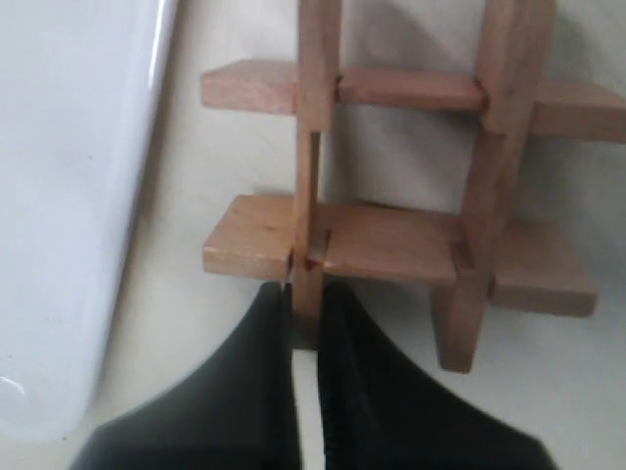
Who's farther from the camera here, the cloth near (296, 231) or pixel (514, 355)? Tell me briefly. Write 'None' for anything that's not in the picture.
None

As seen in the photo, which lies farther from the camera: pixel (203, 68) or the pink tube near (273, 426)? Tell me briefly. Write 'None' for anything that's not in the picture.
None

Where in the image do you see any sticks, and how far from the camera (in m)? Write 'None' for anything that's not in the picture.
(411, 88), 0.086 metres

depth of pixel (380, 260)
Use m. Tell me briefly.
Estimated at 0.096 metres.

